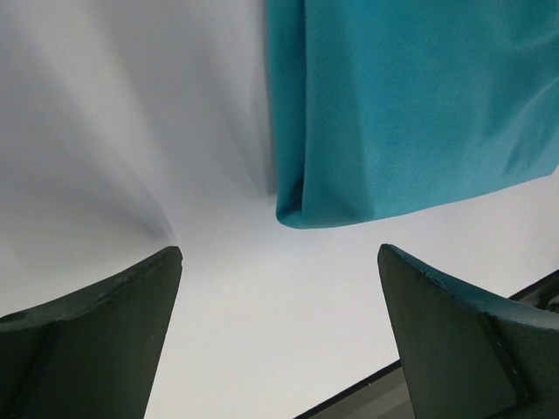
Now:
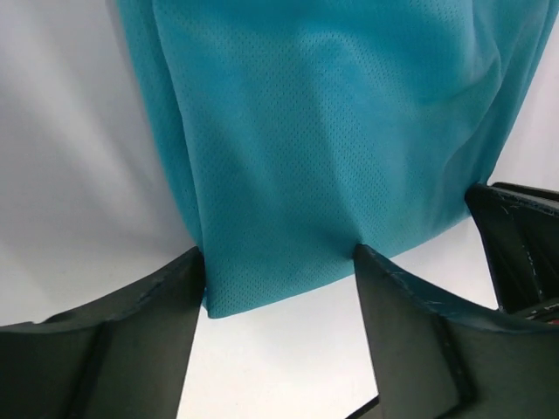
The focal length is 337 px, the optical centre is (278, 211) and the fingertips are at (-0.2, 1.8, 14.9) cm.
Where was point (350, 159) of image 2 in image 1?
[446, 82]
